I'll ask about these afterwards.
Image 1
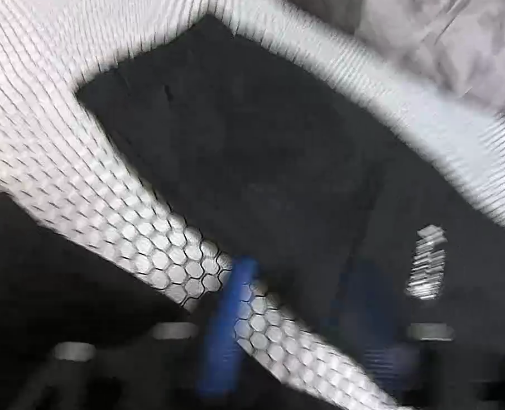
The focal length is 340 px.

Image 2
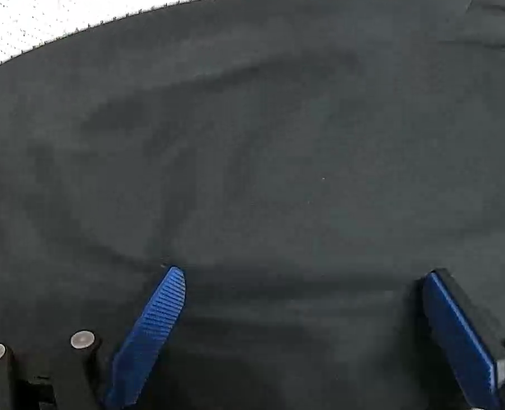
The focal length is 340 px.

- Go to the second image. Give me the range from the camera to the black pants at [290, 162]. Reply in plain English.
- Estimated at 18.9 cm.
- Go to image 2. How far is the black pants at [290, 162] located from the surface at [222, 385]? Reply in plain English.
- ~12.0 cm
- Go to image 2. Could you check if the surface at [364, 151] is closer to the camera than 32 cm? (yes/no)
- Yes.
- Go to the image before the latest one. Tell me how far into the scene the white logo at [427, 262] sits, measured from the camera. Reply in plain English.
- Roughly 28.8 cm.
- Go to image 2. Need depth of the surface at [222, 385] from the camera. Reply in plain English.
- I'd say 13.4 cm.
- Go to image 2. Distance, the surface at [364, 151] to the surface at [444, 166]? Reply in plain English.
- Close to 5.4 cm.
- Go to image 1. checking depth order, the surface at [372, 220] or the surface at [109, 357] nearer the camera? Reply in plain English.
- The closer one is the surface at [109, 357].
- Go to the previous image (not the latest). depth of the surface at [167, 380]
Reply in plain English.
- Close to 7.3 cm.
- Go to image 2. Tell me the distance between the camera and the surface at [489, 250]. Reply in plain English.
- The surface at [489, 250] sits about 15.8 cm away.
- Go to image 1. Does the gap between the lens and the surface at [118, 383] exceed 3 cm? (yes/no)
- Yes.
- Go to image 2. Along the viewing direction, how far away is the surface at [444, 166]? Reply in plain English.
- Around 18.9 cm.
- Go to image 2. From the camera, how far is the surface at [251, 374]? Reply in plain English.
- About 13.6 cm from the camera.
